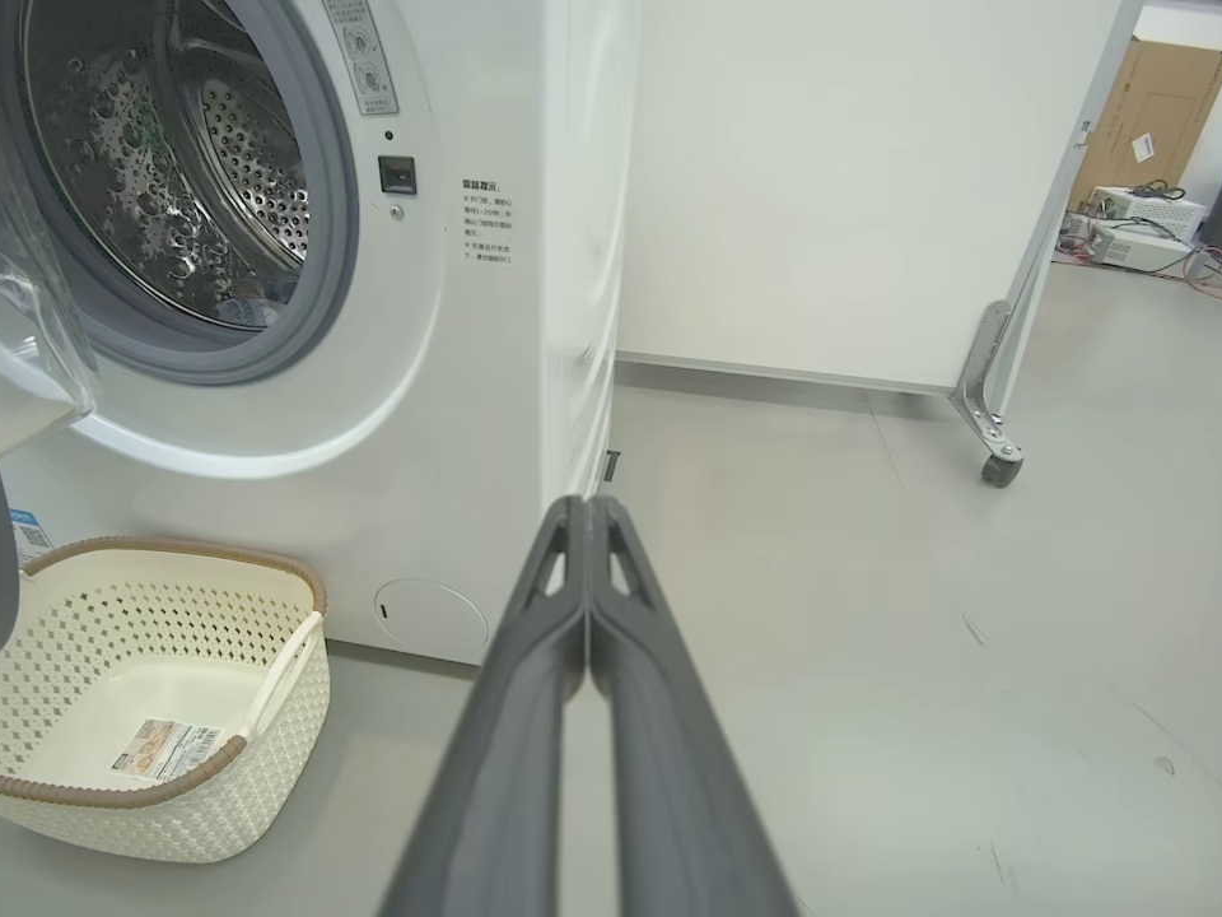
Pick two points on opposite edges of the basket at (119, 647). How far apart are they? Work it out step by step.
True size ≈ 26.9 cm
Endpoints: (80, 845), (141, 539)
Size in the image = √((141 − 80)² + (845 − 539)²) = 312 px
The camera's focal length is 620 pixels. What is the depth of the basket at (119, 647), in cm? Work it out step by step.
Distance from the camera = focal length × true size / size in the image = 620 × 26.9 / 312 = 53.5 cm
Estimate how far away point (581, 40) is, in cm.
39.4
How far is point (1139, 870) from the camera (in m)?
0.521
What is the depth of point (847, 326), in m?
1.052
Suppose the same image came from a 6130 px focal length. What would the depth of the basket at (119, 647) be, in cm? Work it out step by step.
Distance from the camera = focal length × true size / size in the image = 6130 × 26.9 / 312 = 528.5 cm
